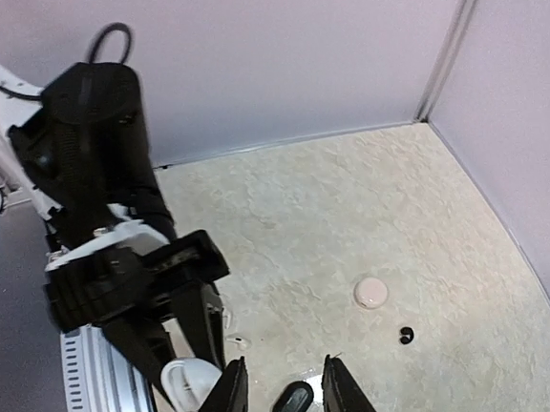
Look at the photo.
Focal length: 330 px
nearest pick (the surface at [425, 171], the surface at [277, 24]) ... The surface at [277, 24].
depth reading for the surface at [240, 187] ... 0.59 metres.
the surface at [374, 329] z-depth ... 0.45 metres.
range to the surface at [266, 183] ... 0.60 metres.
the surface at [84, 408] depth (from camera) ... 0.34 metres.
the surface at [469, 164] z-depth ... 0.66 metres.
